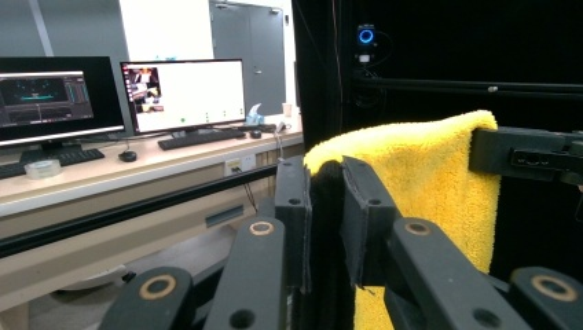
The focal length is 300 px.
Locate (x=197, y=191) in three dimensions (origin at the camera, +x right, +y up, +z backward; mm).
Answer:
(-327, -92, -1029)

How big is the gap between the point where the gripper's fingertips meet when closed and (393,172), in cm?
5.2

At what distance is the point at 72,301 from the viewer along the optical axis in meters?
1.50

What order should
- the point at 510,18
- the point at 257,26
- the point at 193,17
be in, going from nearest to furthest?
the point at 510,18, the point at 193,17, the point at 257,26

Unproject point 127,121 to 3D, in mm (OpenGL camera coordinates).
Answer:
(-834, 221, -1503)

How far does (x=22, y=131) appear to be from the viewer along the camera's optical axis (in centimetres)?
126.0

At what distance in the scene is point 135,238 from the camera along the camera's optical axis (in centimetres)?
128.7

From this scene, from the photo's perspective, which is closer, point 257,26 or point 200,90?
point 200,90

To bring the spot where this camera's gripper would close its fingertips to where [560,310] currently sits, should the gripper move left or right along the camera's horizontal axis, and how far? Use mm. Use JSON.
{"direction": "right", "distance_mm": 37}

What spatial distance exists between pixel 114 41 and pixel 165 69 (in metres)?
0.35

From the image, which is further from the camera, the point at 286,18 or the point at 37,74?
the point at 286,18

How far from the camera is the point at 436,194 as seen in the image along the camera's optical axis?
171 mm

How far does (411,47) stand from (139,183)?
3.975ft

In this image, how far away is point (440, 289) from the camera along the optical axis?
5.3 centimetres

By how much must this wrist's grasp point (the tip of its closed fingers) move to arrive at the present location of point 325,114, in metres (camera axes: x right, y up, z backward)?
(0.148, 0.247, -1.305)

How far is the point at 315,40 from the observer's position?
1290mm

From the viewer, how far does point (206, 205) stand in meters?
1.46

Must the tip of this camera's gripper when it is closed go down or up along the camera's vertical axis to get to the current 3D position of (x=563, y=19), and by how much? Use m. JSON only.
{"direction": "up", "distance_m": 0.410}

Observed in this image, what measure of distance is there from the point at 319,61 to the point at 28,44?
52.62 inches

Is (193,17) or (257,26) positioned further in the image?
(257,26)

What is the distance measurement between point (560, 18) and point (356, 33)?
2.189 ft

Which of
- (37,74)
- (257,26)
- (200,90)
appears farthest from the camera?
(257,26)

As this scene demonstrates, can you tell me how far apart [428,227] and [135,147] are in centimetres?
158.5

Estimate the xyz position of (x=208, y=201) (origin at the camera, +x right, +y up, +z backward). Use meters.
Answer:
(-0.409, -0.177, -1.459)

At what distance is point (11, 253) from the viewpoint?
2.488ft

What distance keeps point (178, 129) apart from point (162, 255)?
2.641ft

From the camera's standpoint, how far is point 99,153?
4.361 ft
